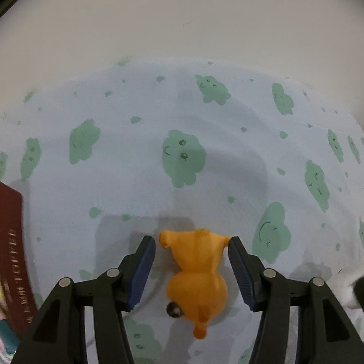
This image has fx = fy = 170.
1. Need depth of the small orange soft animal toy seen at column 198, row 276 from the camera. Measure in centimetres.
~10.3 centimetres
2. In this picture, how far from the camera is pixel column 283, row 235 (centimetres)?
~15.3 centimetres
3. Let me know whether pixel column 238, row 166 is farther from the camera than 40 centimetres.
no
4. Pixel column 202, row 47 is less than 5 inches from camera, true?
no
